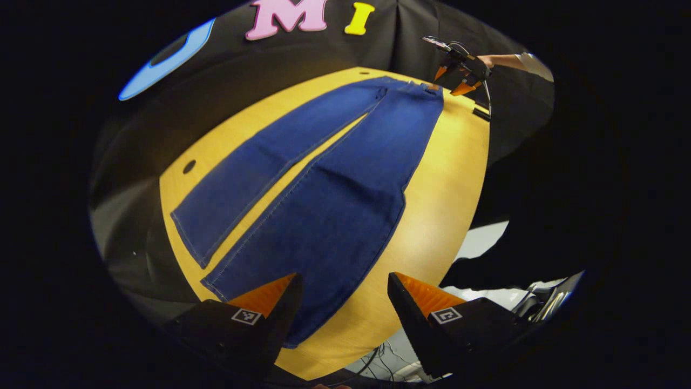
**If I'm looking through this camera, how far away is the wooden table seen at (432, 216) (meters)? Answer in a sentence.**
The wooden table seen at (432, 216) is at a depth of 0.242 m.

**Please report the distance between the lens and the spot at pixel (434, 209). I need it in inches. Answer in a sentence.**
The camera is separated from the spot at pixel (434, 209) by 9.8 in.

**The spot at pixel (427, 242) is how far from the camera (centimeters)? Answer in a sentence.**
From the viewpoint of this photo, the spot at pixel (427, 242) is 22.1 cm away.

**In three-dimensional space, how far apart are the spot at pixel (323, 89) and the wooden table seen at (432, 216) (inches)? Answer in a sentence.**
The actual distance between the spot at pixel (323, 89) and the wooden table seen at (432, 216) is close to 24.0 in.

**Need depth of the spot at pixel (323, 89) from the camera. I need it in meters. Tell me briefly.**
The depth of the spot at pixel (323, 89) is 0.524 m.

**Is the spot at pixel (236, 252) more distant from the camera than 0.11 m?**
Yes.

